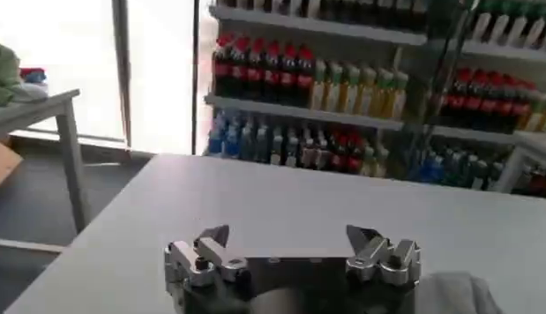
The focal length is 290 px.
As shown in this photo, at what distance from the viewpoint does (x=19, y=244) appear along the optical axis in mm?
1190

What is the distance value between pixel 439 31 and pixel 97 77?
6.429 feet

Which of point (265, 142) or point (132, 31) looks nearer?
point (265, 142)

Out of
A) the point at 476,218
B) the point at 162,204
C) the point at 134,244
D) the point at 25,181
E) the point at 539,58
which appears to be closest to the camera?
the point at 134,244

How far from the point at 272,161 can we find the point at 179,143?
961mm

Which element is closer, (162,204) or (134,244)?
(134,244)

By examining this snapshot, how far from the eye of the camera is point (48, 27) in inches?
70.01

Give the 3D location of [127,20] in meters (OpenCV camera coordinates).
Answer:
(-0.876, -0.819, 1.728)

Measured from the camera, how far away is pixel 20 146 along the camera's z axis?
206.7cm

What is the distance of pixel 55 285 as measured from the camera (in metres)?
0.27

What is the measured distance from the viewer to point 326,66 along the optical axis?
1.29 meters

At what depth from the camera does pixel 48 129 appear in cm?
206.6

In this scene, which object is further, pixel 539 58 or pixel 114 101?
pixel 114 101

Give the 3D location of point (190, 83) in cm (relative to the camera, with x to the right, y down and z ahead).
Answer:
(-53.5, -47.4, 186.8)

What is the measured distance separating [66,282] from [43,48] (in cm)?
216.5

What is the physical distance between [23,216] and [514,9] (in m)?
2.42

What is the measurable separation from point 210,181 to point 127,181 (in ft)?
5.26

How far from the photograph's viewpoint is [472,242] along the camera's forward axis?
42.9 centimetres

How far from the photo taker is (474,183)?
1404mm

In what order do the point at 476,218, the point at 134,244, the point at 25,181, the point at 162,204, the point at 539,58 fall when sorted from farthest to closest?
the point at 25,181 > the point at 539,58 > the point at 476,218 > the point at 162,204 > the point at 134,244

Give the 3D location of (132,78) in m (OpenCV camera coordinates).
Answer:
(-0.910, -0.511, 1.867)

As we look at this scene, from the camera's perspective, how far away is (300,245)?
0.37 meters

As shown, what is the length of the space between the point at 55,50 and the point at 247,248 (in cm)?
216.1
